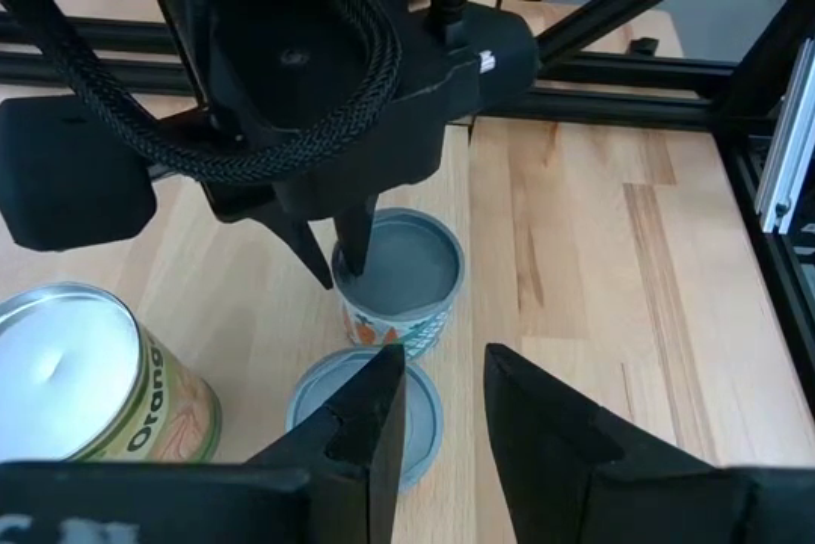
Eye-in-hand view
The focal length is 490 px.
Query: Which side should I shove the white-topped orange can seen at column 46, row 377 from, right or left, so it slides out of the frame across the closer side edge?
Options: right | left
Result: right
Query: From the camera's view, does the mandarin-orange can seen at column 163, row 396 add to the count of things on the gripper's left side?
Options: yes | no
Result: yes
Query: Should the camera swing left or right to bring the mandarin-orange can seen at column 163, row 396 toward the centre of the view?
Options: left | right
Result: left
